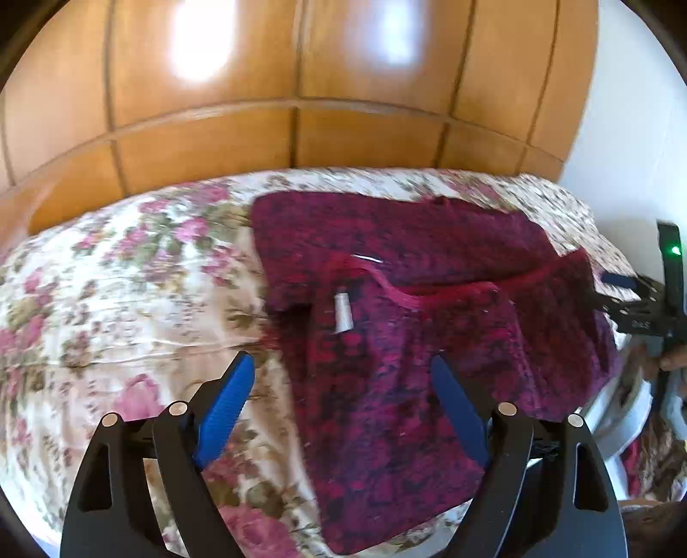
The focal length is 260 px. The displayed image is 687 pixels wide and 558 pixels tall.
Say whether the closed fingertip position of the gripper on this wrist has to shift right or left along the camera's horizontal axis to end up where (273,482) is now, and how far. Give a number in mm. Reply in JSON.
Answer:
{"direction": "left", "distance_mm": 47}

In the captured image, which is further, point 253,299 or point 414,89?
point 414,89

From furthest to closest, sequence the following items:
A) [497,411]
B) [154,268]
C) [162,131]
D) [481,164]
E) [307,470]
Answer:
[481,164] → [162,131] → [154,268] → [307,470] → [497,411]

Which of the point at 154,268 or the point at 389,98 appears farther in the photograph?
the point at 389,98

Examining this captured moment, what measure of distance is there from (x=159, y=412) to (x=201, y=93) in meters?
0.52

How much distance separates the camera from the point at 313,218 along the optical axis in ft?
0.88

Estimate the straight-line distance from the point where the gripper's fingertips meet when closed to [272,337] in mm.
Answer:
112

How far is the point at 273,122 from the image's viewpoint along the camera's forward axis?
446 mm

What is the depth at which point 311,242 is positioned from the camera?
0.24 meters

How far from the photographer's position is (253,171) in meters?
0.51

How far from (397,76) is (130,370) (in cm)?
67.3

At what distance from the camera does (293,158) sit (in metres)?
0.52

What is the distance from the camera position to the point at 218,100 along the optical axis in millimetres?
371

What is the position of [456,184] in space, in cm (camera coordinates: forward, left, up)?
(53.1, -26.0, 23.2)

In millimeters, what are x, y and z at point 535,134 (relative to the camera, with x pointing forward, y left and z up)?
(627, -678, 537)

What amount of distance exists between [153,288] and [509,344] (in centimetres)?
35.1

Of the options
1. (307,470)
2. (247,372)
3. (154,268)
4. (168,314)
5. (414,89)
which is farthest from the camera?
(414,89)

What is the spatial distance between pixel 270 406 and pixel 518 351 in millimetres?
192

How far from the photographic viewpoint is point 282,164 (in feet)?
1.71

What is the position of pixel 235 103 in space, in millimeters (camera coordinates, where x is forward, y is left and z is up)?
(389, 206, 353)

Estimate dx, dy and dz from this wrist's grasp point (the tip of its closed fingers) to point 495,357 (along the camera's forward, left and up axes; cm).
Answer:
(3.2, -11.1, -1.6)

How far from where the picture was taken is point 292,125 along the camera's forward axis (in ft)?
1.52

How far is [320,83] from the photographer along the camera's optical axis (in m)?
0.41

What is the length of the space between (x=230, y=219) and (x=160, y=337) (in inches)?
7.57

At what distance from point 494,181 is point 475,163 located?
0.321 feet

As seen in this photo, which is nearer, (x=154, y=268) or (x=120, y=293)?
(x=120, y=293)

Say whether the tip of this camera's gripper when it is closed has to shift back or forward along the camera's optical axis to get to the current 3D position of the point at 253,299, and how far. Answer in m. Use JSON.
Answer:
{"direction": "forward", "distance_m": 0.121}
